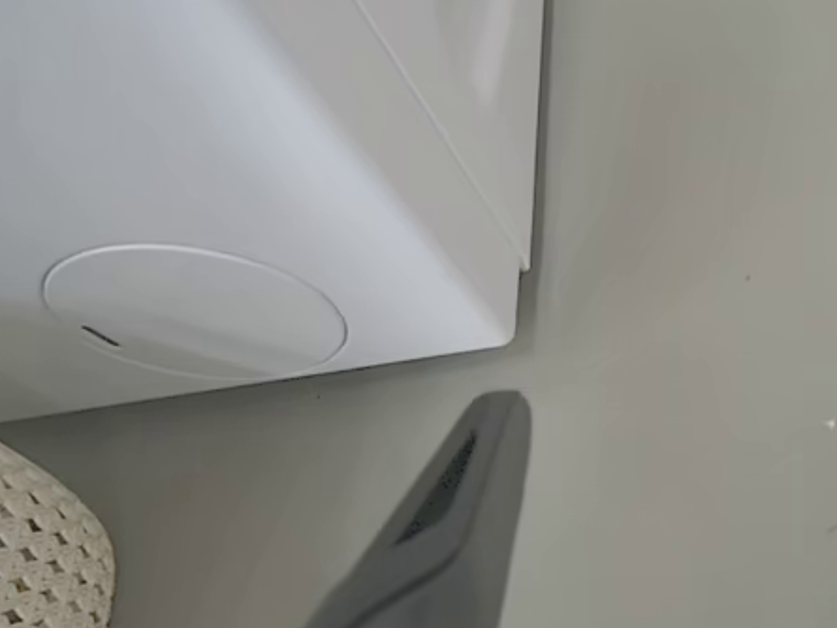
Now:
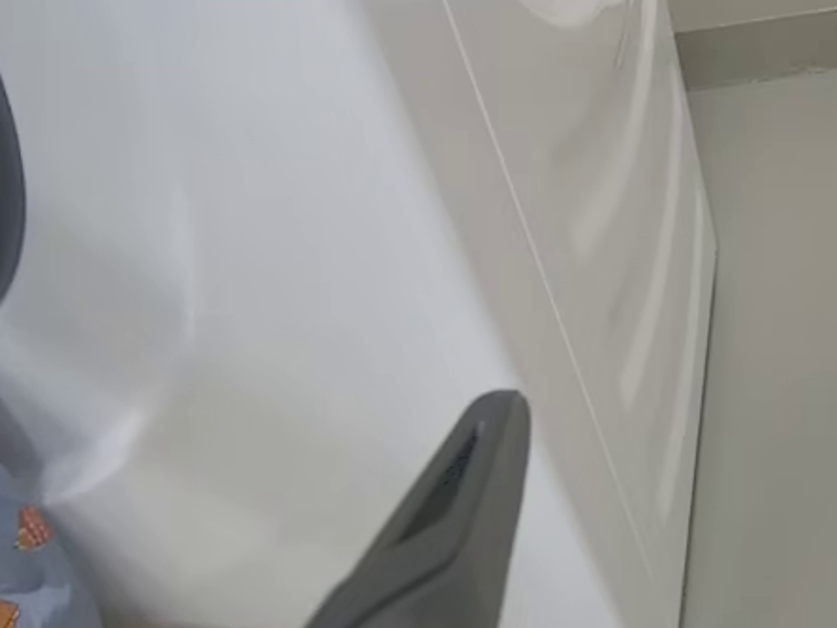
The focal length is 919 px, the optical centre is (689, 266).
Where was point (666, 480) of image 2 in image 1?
[490, 64]
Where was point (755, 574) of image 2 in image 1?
[625, 175]
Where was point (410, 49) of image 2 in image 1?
out of view
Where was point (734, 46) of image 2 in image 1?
out of view
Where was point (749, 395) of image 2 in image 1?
out of view
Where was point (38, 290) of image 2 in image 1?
out of view
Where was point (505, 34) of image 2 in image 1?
out of view
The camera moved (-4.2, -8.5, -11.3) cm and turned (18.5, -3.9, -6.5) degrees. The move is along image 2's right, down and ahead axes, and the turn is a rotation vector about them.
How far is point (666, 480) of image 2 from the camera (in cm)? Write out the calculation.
Same point in image 1: (490, 64)
Lens distortion: small
With the camera's turn undone = (490, 64) rotated by (-18.5, 3.9, 6.5) degrees = (565, 347)
Disparity in y = 347 − 480 = -133 px
Pixels from centre = 347 − 266 = 81 px
Depth = (focal length × move down − pixels from centre × move ahead) / disparity = (919 × (-8.5) − 81 × (-11.3)) / (-133) = (-7811.5 − (-915.3)) / (-133) = -6896.2 / (-133) = 51.9 cm
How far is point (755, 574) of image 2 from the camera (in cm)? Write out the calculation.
Same point in image 1: (625, 175)
Lens distortion: small
With the camera's turn undone = (625, 175) rotated by (-18.5, 3.9, 6.5) degrees = (681, 472)
Disparity in y = 472 − 574 = -102 px
Pixels from centre = 472 − 266 = 206 px
Depth = (focal length × move down − pixels from centre × move ahead) / disparity = (919 × (-8.5) − 206 × (-11.3)) / (-102) = (-7811.5 − (-2327.8)) / (-102) = -5483.7 / (-102) = 53.8 cm
